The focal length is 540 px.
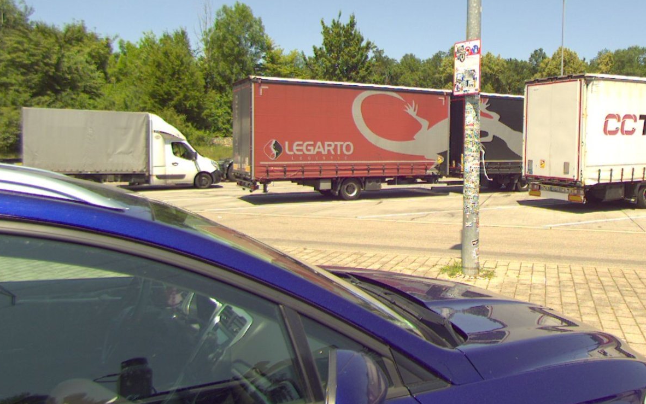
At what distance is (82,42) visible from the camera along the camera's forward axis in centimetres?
4625

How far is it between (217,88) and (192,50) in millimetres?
3855

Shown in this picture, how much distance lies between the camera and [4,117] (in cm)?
3124

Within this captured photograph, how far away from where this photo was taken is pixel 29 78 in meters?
38.8

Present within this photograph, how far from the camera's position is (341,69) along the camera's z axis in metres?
45.9

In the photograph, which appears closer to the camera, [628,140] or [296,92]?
[628,140]

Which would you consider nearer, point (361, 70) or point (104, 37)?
point (361, 70)

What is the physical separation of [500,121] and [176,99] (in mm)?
24432

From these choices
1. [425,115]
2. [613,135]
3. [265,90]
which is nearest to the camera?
[613,135]

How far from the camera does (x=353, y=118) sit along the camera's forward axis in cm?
1897

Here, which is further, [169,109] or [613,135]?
[169,109]

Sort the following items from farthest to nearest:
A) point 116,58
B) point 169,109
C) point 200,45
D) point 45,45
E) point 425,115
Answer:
point 200,45 > point 116,58 > point 45,45 > point 169,109 > point 425,115

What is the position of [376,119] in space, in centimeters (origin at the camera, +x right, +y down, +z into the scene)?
(195, -286, 1935)

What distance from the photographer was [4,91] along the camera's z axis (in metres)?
38.3

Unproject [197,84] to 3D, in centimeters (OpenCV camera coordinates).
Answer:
(-858, -787, 3867)

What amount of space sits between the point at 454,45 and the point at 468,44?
194 mm

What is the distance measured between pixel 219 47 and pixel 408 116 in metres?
26.9

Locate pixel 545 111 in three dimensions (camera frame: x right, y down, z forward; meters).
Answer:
(6.95, -2.72, 15.99)

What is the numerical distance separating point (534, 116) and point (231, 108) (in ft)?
34.7

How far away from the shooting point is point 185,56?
4137cm

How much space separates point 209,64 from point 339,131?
1059 inches

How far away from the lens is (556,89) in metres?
15.5

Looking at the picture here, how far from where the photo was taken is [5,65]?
39697mm
